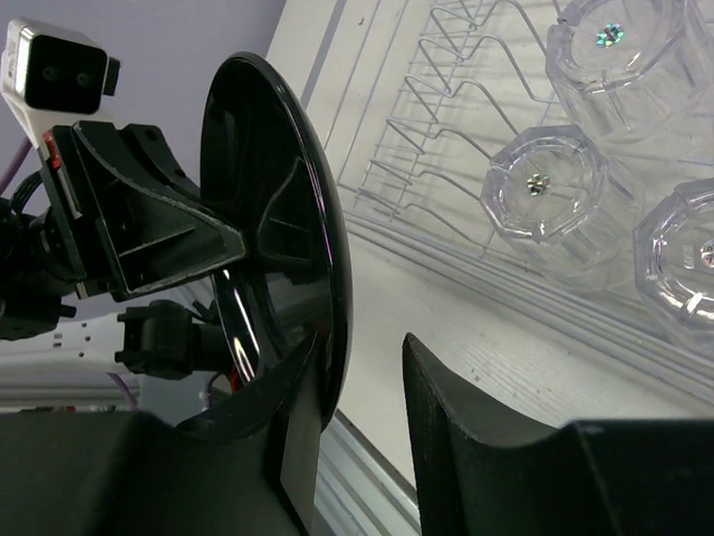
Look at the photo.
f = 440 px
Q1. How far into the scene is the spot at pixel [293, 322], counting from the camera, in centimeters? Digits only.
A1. 19.8

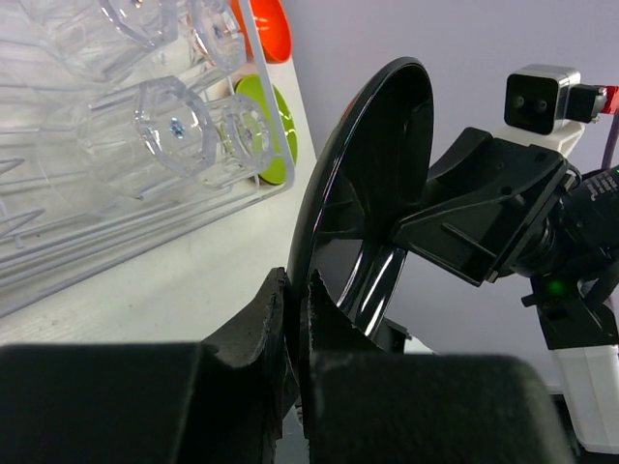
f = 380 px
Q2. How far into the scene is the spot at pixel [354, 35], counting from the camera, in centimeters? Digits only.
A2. 68.2

